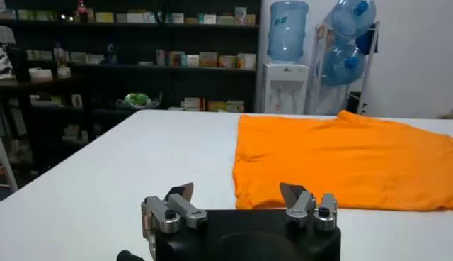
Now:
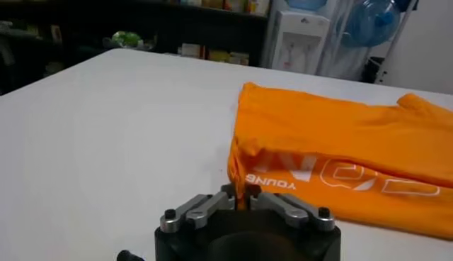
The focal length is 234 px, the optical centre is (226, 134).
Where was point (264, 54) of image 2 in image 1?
[256, 100]
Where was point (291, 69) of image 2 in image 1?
[282, 111]
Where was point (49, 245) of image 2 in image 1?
[139, 218]
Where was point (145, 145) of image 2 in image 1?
[177, 170]
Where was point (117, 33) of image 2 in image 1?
[129, 95]
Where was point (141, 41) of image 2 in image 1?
[149, 100]
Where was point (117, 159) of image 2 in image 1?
[162, 178]
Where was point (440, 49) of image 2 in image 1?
[409, 80]
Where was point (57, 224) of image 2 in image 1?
[140, 210]
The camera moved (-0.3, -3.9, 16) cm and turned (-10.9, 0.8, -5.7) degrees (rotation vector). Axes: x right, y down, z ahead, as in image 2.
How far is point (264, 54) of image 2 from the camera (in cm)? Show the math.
Same point in image 1: (256, 100)
Lens distortion: small
Corrected for the turn = (256, 100) rotated by (10.9, -0.8, 5.7) degrees = (260, 56)
Shift in x = 260 - 264 = -4 px, too small to triangulate
Depth ≈ 172.6 cm
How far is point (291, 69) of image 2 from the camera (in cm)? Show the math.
Same point in image 1: (282, 111)
Lens distortion: small
Corrected for the turn = (282, 111) rotated by (10.9, -0.8, 5.7) degrees = (285, 71)
Shift in x = 285 - 291 = -6 px, too small to triangulate
Depth ≈ 154.7 cm
